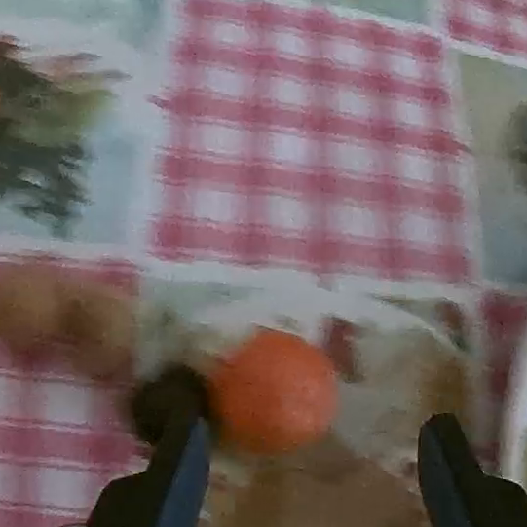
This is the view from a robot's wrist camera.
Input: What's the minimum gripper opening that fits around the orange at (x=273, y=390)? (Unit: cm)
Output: About 3.7 centimetres.
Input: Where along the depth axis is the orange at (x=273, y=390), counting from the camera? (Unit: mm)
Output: About 162 millimetres.
